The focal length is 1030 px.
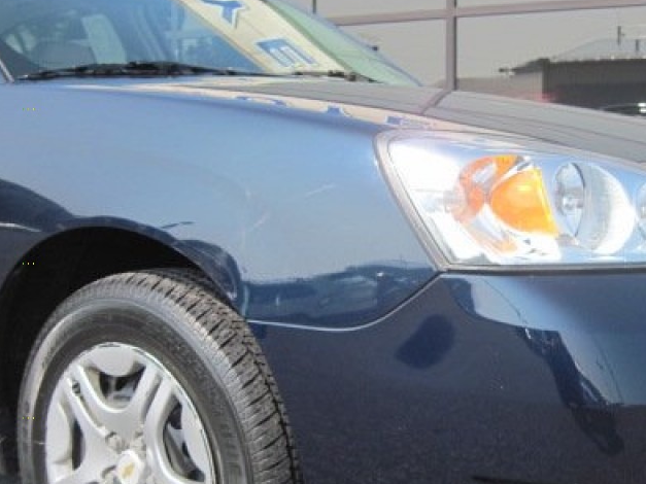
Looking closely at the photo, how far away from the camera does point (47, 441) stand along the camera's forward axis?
7.38ft

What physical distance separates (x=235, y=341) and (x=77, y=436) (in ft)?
1.70

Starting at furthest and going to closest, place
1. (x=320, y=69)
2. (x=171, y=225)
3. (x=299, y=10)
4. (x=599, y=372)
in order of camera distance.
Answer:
(x=299, y=10)
(x=320, y=69)
(x=171, y=225)
(x=599, y=372)

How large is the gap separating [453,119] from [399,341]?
1.96ft

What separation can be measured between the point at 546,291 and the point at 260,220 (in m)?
0.55

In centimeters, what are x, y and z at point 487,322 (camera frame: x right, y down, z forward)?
(27, 13, 170)

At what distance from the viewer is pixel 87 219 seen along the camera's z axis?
2147mm

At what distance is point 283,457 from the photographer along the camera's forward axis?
190cm

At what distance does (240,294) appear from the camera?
76.0 inches

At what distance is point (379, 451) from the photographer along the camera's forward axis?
1.80 m

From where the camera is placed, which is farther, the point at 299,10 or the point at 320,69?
the point at 299,10

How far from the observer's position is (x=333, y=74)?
3.07 meters

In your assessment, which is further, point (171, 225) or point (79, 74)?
point (79, 74)

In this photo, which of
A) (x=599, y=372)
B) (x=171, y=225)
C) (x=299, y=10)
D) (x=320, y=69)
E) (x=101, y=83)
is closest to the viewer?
(x=599, y=372)

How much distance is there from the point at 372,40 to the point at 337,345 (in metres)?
7.41

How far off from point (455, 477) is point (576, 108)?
134 cm

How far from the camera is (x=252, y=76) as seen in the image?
9.11 ft

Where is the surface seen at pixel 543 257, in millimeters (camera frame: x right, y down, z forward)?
(374, 27, 1745)

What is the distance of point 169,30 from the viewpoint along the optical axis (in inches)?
118

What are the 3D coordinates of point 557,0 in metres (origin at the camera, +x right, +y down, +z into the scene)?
(1.85, -1.90, 8.20)

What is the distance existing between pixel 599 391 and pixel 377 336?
38 centimetres

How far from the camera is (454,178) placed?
72.3 inches
